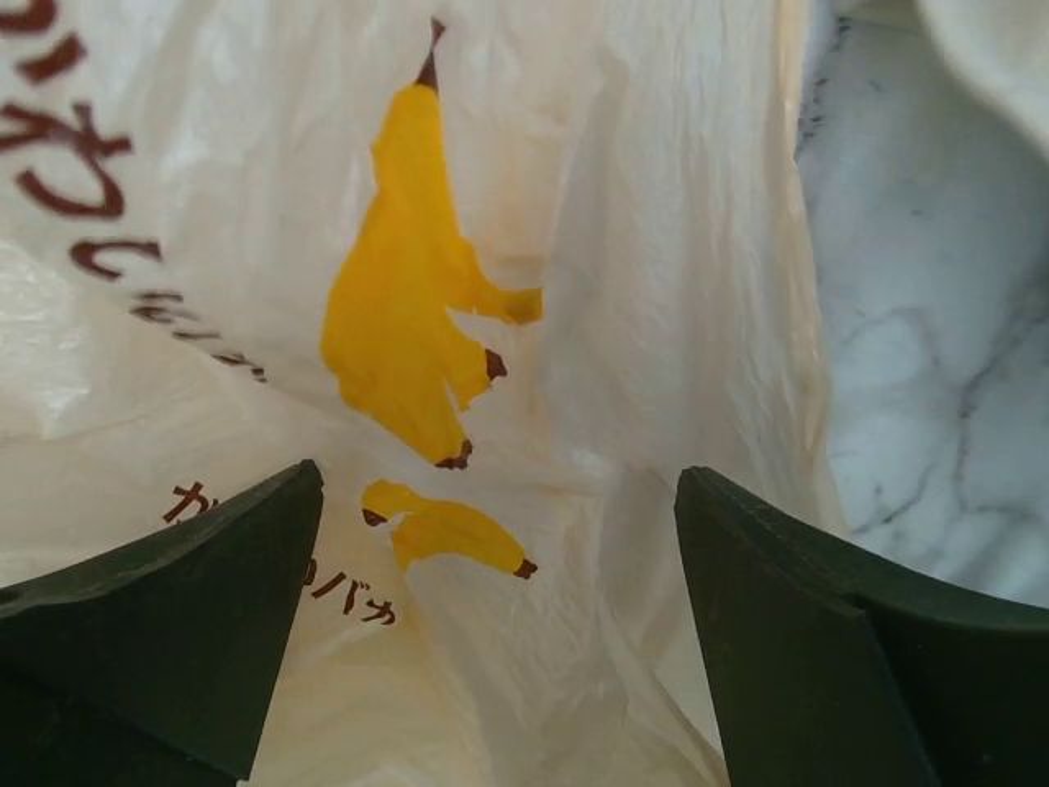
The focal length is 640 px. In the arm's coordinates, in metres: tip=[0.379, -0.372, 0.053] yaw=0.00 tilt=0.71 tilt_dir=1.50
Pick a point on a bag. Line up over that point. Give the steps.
Bag: at (412, 295)
Going straight down, the gripper lands at: (499, 448)
Gap right in the image ≈ -0.022 m
Gap up in the image ≈ 0.042 m
Image right, in the arm's axes = (cos(yaw), sin(yaw)) = (cos(0.00), sin(0.00)) = (1.000, 0.000)
Image up, in the arm's axes = (-sin(yaw), cos(yaw)) = (0.000, 1.000)
Move = gap right × image right + gap up × image up = -0.022 × (1.000, 0.000) + 0.042 × (0.000, 1.000) = (-0.022, 0.042) m
Target = tip + move = (0.379, -0.372) + (-0.022, 0.042) = (0.357, -0.330) m
Distance to move = √((-0.022)² + 0.042²) = 0.047 m
Lined up already (within 0.02 m)? 0.047 ≥ 0.02, so no
